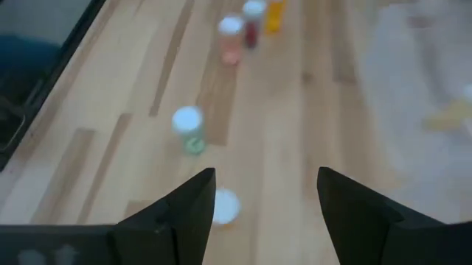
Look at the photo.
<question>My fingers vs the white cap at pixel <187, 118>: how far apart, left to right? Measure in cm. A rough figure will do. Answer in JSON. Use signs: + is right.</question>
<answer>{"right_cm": -6}</answer>
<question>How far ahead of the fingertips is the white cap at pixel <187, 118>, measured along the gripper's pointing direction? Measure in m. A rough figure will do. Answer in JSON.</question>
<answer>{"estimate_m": 0.11}</answer>
